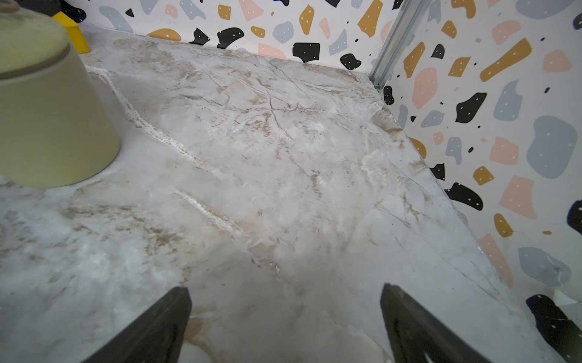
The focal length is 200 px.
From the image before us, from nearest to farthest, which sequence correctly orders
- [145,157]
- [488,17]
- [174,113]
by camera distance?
[145,157] < [174,113] < [488,17]

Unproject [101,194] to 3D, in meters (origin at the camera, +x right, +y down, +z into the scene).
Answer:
(-0.148, 0.011, 0.163)

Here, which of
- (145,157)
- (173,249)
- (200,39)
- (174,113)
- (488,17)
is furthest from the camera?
(200,39)

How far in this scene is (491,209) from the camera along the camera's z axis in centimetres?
26.0

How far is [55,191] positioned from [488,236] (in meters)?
0.45

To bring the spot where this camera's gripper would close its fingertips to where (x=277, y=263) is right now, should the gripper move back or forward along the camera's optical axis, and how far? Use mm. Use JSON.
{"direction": "forward", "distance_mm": 64}

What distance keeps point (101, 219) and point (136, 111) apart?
0.408 feet

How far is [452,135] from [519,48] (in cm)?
11.0

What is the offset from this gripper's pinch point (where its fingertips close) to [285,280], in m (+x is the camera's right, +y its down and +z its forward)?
(-0.001, 0.020, 0.058)

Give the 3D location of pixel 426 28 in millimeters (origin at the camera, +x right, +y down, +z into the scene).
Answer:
(247, -251, 360)

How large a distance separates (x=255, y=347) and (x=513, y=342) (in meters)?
0.20

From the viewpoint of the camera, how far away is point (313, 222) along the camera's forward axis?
7.38 inches

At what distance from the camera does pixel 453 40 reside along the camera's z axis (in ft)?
1.03

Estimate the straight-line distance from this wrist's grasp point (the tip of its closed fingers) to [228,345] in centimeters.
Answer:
6.4

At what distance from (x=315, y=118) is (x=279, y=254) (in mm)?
188

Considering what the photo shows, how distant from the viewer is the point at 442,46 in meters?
0.33

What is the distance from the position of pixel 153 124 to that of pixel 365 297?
25.4 centimetres

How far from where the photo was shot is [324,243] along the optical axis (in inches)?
6.96

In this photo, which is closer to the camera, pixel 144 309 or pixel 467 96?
pixel 144 309

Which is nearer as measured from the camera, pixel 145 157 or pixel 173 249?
pixel 173 249

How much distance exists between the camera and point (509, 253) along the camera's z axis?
242 millimetres

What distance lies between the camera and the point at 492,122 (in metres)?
0.26

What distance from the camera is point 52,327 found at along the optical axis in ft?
0.37

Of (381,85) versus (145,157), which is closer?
(145,157)

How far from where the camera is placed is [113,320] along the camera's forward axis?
121mm

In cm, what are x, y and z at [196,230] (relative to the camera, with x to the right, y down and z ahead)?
(-7.1, 3.7, 16.2)

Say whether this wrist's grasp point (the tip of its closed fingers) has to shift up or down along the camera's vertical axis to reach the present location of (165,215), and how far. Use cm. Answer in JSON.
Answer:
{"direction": "up", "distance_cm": 2.4}
